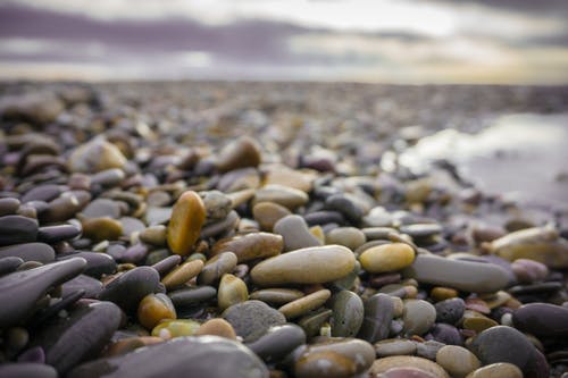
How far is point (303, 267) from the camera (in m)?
0.264
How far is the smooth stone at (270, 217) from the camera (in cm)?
33.3
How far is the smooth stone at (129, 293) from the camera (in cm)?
23.8
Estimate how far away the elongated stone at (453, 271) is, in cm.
30.3
